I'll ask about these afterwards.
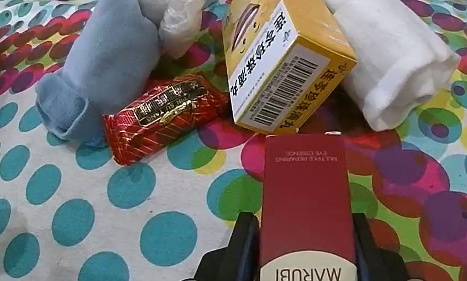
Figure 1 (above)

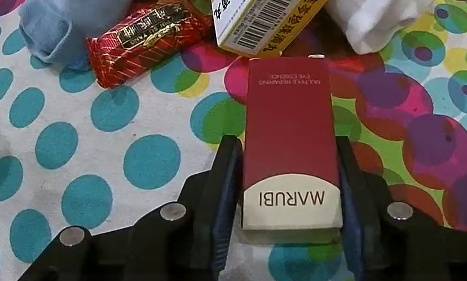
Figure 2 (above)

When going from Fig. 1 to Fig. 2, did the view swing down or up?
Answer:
Down
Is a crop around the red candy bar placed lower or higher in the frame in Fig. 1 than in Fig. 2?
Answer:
Lower
